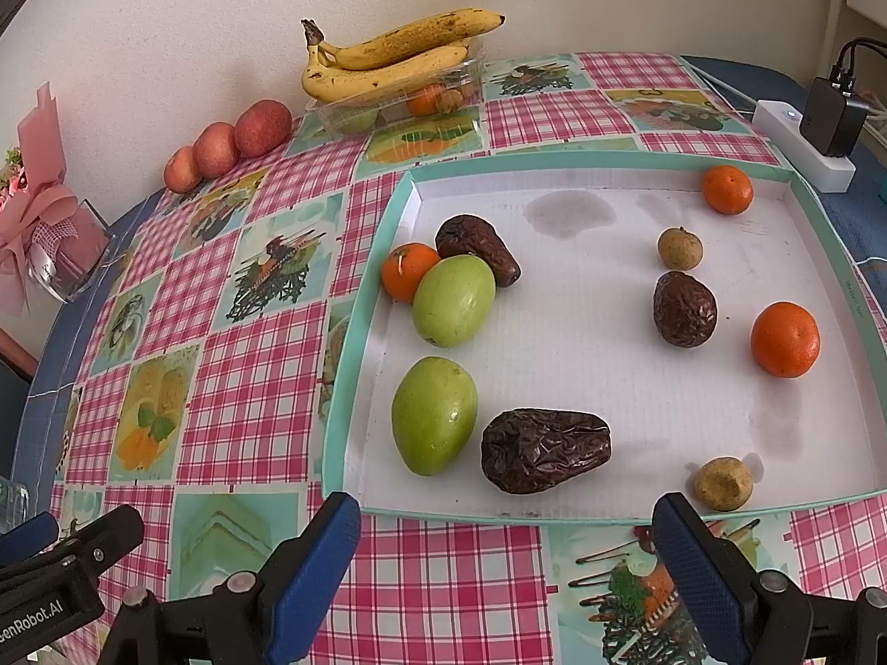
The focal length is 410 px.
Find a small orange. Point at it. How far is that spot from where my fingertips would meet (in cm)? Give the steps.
Where the fingertips would meet: pixel (507, 499), depth ≈ 12.9 cm
Small orange: pixel (408, 271), depth ≈ 21.2 cm
Forward = object depth - fingertip depth = 21.2 - 12.9 = 8.3 cm
Right of the fingertips ≈ -5.3 cm
Down from the fingertips ≈ -9.8 cm
Distance = sqrt(forward^2 + right^2 + down^2) = sqrt(8.3^2 + (-5.3)^2 + (-9.8)^2) = 13.9 cm
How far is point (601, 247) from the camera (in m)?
0.24
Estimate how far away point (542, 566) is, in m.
0.17
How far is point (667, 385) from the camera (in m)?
0.19
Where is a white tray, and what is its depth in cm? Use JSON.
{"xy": [841, 275], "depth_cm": 18.4}
